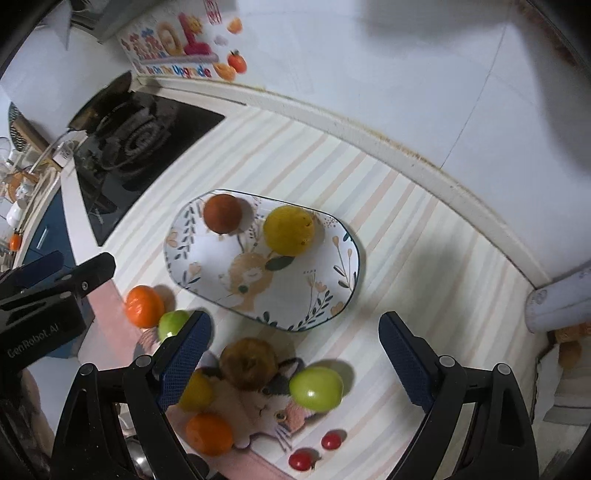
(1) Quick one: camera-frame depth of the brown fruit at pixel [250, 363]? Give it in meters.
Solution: 0.215 meters
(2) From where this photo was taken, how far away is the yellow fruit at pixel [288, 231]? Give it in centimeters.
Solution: 25.3 centimeters
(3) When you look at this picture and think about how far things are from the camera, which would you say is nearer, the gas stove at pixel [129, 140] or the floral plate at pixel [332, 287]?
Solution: the floral plate
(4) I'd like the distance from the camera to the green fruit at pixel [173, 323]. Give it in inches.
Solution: 9.5 inches
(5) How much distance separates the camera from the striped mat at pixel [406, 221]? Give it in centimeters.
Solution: 31.1 centimeters
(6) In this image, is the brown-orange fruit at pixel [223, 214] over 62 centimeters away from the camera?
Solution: no
